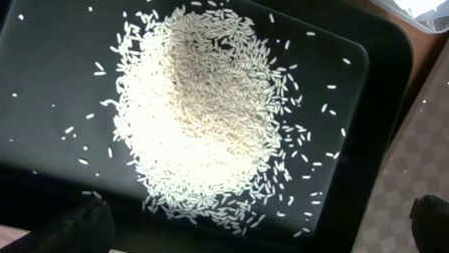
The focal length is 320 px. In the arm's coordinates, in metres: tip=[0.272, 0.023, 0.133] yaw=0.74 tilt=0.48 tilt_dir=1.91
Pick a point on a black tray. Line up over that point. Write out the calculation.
Black tray: at (13, 198)
Going straight down, the gripper lands at: (219, 143)
Offset right in the image ≈ -0.130 m
Offset up in the image ≈ -0.033 m
Image right, in the arm's axes = (cos(yaw), sin(yaw)) = (cos(0.74), sin(0.74)) = (0.738, 0.674)
Image up, in the arm's axes = (-sin(yaw), cos(yaw)) = (-0.674, 0.738)
Move = offset right × image right + offset up × image up = -0.130 × (0.738, 0.674) + (-0.033) × (-0.674, 0.738) = (-0.074, -0.112) m
Target = tip + move = (0.272, 0.023) + (-0.074, -0.112) = (0.198, -0.089) m
Length of the move = √((-0.074)² + (-0.112)²) = 0.134 m
Lined up before the move (within 0.02 m)? 0.134 ≥ 0.02, so no
